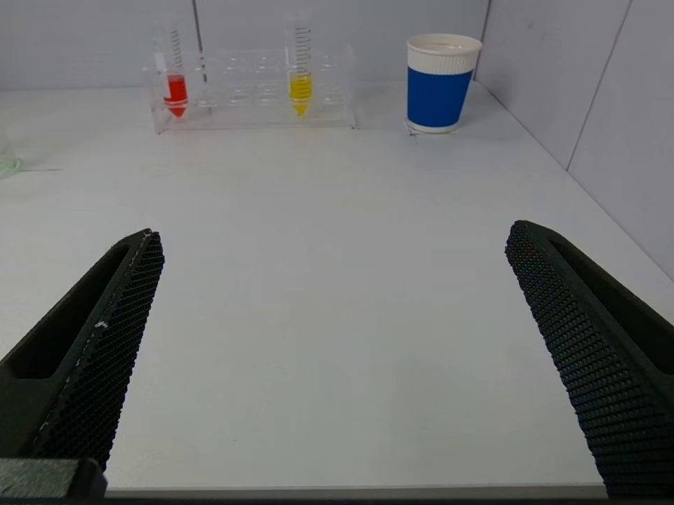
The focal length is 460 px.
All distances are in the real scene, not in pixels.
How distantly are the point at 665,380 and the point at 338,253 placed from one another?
27.2 cm

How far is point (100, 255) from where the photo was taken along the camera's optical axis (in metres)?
0.332

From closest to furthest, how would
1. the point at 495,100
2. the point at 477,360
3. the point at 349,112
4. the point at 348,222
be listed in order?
1. the point at 477,360
2. the point at 348,222
3. the point at 349,112
4. the point at 495,100

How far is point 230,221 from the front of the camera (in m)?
0.374

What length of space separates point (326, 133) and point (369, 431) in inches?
14.42

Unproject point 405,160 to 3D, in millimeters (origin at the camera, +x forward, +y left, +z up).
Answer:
(468, -68, 92)

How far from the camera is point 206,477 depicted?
0.205 meters

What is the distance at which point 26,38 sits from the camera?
60.9cm

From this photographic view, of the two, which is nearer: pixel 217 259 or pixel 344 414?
pixel 344 414

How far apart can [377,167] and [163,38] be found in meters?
0.313

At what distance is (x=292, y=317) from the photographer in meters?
0.289

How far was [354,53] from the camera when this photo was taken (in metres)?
0.633

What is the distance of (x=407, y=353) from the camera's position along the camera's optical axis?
0.269 metres

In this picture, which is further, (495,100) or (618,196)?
(495,100)

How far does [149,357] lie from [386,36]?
0.563 meters

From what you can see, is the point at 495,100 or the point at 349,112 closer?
the point at 349,112

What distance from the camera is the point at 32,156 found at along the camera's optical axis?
46.5 centimetres

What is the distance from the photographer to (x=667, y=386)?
0.252 ft

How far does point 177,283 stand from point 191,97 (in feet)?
1.097

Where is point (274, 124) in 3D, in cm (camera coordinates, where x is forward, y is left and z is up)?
(53.7, 7.4, 15.1)

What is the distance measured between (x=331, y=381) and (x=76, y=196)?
307mm

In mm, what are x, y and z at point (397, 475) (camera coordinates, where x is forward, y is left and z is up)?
(211, -28, -103)

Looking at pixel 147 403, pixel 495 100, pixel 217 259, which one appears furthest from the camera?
pixel 495 100
